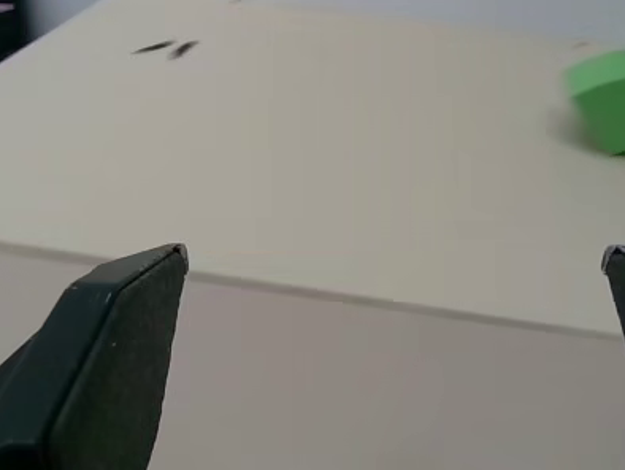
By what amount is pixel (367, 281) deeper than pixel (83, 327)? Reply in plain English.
About 8.0 inches further away.
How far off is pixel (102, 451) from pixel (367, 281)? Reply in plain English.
roughly 8.2 inches
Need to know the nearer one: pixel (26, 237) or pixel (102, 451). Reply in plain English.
Pixel (102, 451).
